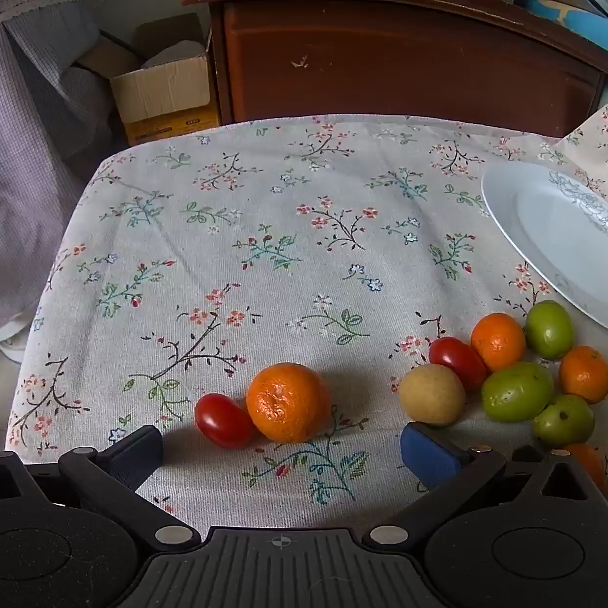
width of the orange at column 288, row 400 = 3.2 cm
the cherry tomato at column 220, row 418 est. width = 1.9 cm
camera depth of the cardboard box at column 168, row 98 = 36.8 cm
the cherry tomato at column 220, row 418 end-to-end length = 2.7 cm
